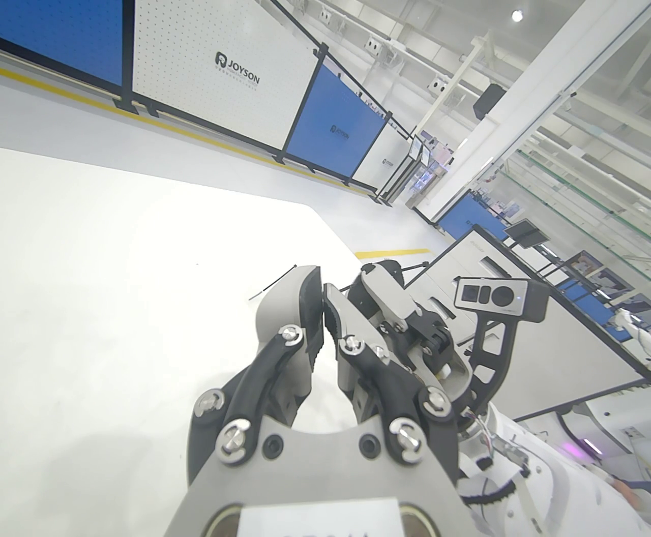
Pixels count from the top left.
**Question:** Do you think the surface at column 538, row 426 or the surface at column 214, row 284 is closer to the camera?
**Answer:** the surface at column 214, row 284

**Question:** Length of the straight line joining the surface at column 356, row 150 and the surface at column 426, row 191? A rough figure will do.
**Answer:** 1.6 m

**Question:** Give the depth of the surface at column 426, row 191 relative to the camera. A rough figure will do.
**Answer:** 3.7 m

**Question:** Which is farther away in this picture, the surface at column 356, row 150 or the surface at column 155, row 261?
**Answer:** the surface at column 356, row 150

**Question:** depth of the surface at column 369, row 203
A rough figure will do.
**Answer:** 3.0 m

